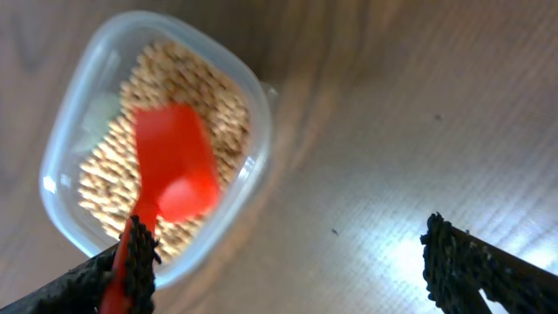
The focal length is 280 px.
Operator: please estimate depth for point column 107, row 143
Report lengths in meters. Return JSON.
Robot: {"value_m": 0.194}
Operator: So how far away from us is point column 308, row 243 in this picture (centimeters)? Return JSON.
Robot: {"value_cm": 22.9}
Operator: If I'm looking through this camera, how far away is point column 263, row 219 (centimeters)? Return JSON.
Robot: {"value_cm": 23.4}
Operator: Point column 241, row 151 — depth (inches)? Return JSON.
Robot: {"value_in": 7.2}
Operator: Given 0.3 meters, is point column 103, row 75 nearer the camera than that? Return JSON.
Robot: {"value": true}
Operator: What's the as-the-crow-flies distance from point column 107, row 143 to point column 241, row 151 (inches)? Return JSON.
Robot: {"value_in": 3.7}
